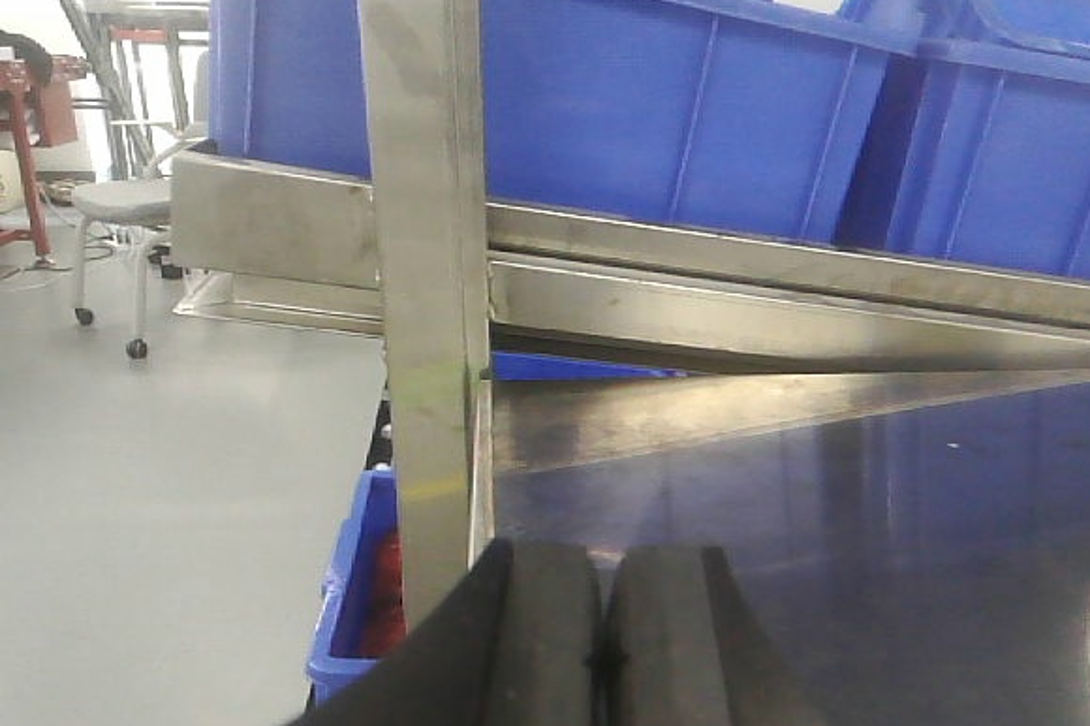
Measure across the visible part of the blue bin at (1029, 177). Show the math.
Actual span ≈ 14.9 cm
Endpoints: (1020, 267), (1043, 56)
Span in the image = √((1043 - 1020)² + (267 - 56)²) = 212 px
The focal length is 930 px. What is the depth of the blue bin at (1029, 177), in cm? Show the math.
Depth = focal length · actual span / span in the image = 930 · 14.9 / 212 = 65.4 cm
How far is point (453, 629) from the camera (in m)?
0.093
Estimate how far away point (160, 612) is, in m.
1.629
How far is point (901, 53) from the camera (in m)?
0.639
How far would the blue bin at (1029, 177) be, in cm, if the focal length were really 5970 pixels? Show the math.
Depth = focal length · actual span / span in the image = 5970 · 14.9 / 212 = 419.6 cm
